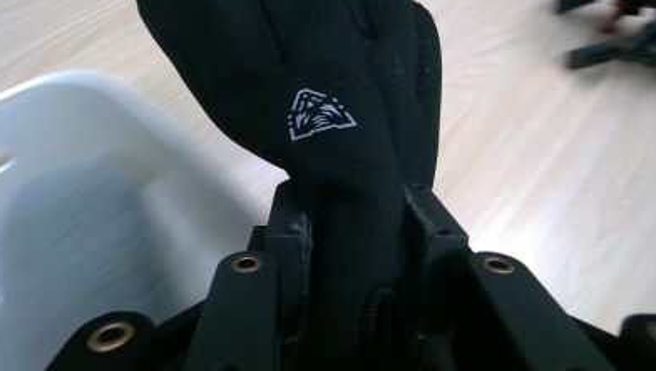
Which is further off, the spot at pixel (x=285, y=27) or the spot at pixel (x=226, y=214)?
The spot at pixel (x=226, y=214)

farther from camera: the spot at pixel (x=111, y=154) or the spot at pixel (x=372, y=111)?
The spot at pixel (x=111, y=154)

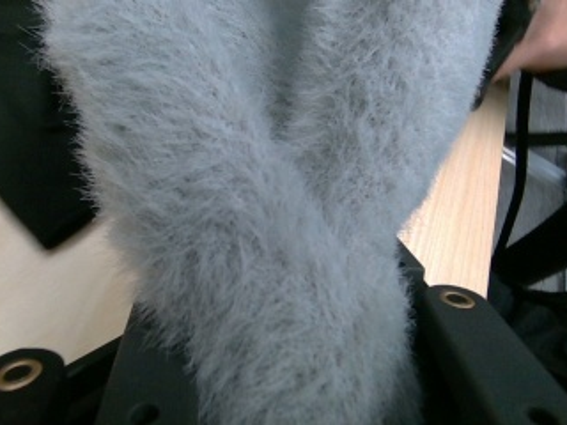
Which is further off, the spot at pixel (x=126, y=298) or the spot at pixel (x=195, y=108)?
The spot at pixel (x=126, y=298)

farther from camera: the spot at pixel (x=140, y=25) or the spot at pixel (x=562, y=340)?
The spot at pixel (x=562, y=340)

